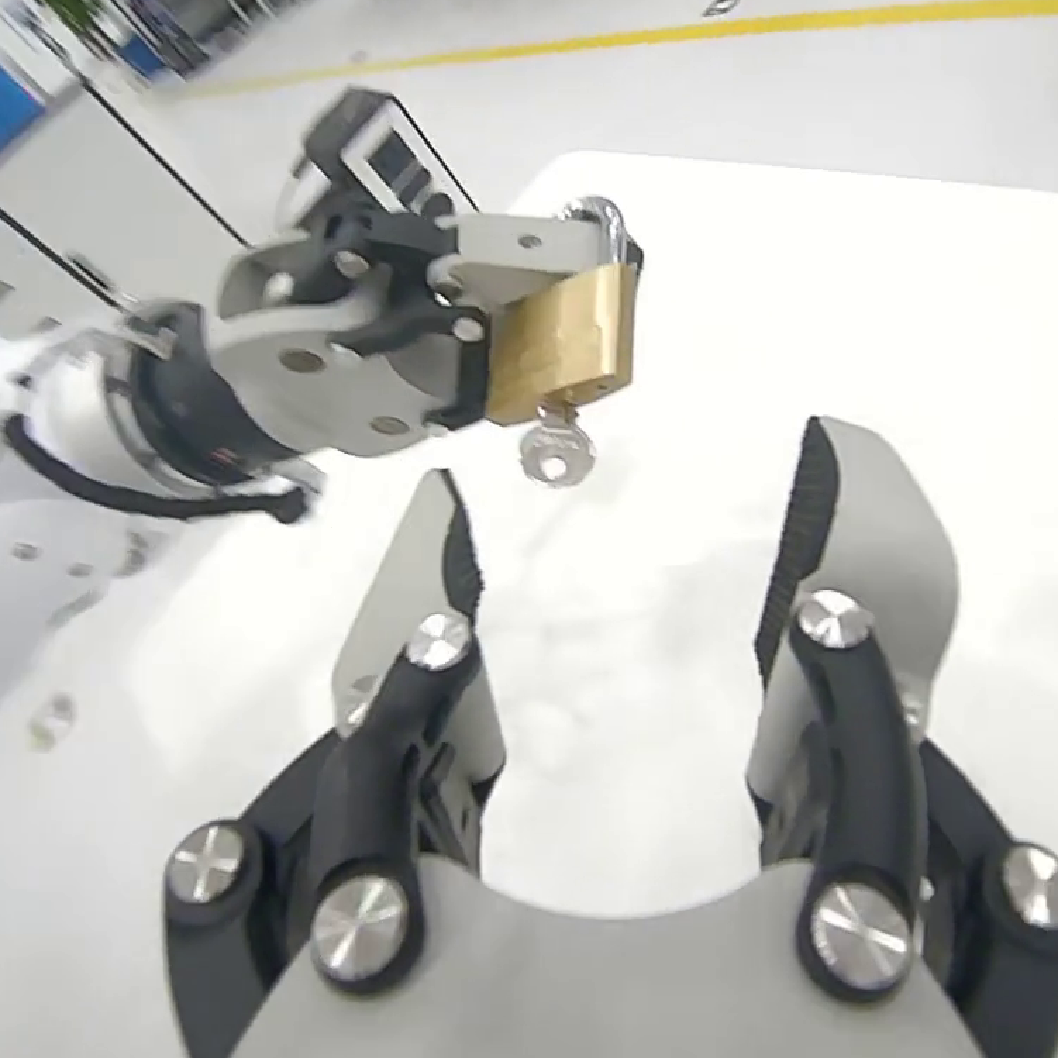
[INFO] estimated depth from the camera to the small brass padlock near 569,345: 6.8in
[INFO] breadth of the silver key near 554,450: 0.9in
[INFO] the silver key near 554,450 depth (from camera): 7.6in
